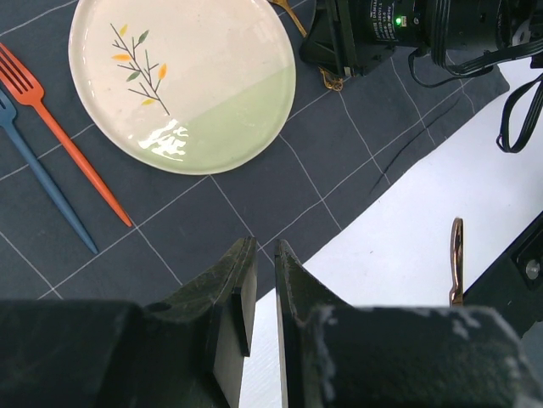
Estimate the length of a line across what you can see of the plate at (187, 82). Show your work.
Actual size: about 20.6 cm
Edge pixels: (75, 87), (294, 87)
Size in the image = 294 - 75 = 219 px
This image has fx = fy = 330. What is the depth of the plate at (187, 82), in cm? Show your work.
Depth = focal length * actual size / size in the image = 330 * 20.6 / 219 = 31.0 cm
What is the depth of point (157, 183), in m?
0.32
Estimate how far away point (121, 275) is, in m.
0.31
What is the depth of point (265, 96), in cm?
34.7
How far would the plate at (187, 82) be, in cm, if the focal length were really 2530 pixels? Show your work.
Depth = focal length * actual size / size in the image = 2530 * 20.6 / 219 = 238.0 cm
